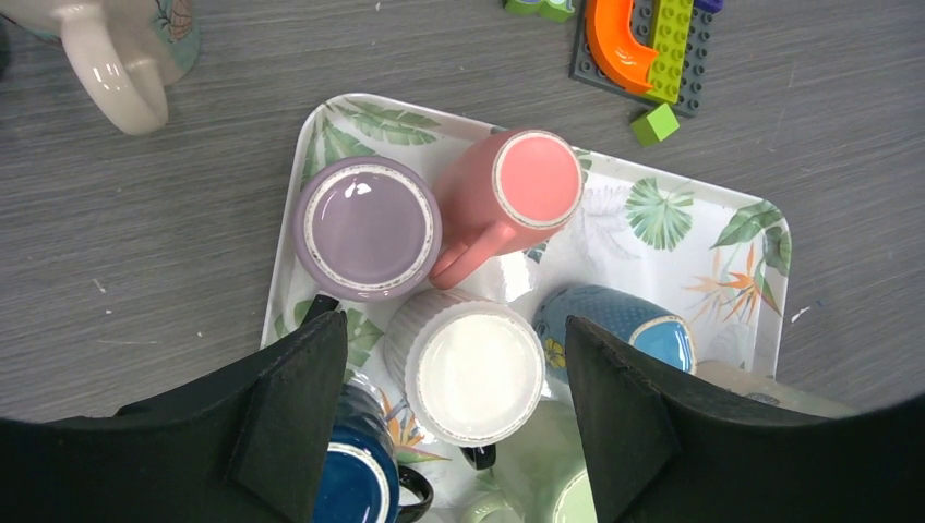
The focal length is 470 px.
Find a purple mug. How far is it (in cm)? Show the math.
Location: (368, 229)
Opposite edges: (291, 229), (441, 229)
Apparent size = 441 - 291 = 150 px
Real size: about 8.1 cm
Distance from the camera = focal length * real size / apparent size = 470 * 8.1 / 150 = 25.4 cm
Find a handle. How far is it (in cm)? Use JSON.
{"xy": [460, 258], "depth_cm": 29.0}
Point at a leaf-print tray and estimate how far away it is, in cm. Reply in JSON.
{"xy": [672, 239], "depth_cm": 41.8}
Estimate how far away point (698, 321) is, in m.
0.428
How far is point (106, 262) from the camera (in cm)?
30.1
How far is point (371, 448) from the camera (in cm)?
26.3
